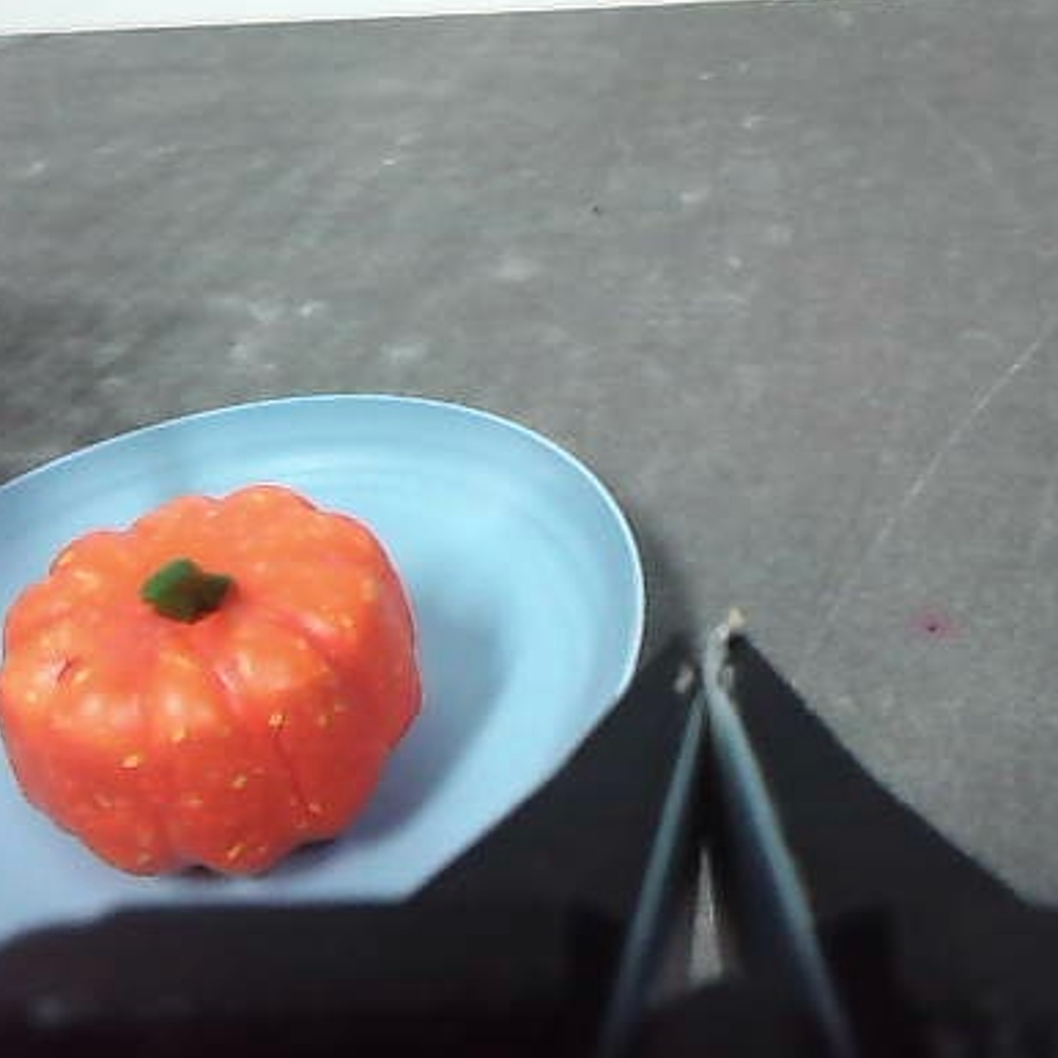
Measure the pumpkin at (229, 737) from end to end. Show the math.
Real size ≈ 7.7 cm
Edge pixels: (146, 515), (276, 862)
Apparent size = √((276 − 146)² + (862 − 515)²) = 371 px
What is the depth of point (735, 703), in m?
0.11
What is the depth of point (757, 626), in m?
0.30
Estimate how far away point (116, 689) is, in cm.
22.5
